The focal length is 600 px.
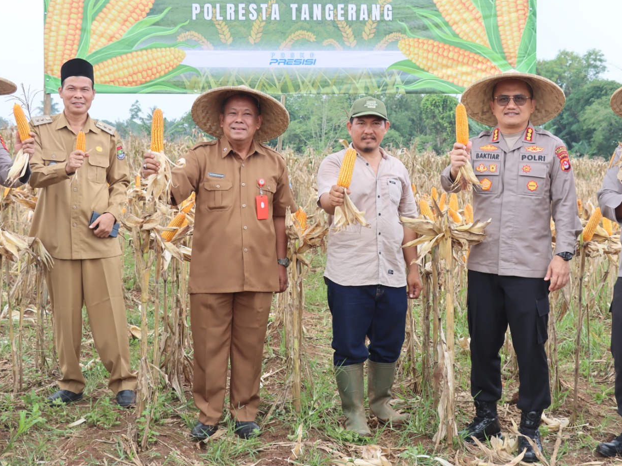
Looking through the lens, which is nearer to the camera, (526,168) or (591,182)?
(526,168)

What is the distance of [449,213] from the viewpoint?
3669mm

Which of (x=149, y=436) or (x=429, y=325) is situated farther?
(x=429, y=325)

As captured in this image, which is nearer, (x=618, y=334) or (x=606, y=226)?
(x=618, y=334)

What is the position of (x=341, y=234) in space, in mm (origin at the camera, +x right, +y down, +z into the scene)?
(188, 8, 3703)

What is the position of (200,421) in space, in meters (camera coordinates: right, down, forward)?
(-0.67, 1.15, 3.70)

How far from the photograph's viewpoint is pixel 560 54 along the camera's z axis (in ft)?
140

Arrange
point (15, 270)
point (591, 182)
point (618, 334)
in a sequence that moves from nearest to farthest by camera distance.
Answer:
point (618, 334) → point (15, 270) → point (591, 182)

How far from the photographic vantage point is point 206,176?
11.9ft

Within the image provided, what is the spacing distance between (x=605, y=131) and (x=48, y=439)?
30.8m

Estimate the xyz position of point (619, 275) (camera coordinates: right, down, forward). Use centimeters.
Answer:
(181, 25, 342)

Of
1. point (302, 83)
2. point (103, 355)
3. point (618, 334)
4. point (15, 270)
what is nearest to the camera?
point (618, 334)

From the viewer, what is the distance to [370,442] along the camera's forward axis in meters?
3.65

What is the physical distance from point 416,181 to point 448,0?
3.16m

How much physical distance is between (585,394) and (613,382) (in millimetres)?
486

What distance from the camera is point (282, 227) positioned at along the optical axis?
386cm

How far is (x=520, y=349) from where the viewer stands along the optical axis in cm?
342

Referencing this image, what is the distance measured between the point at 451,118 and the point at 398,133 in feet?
17.2

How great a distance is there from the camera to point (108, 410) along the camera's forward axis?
13.2 feet

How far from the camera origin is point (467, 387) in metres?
4.65

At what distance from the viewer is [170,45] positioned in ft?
31.7

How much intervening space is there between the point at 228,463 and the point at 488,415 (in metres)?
1.57

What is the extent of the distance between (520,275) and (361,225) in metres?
0.97
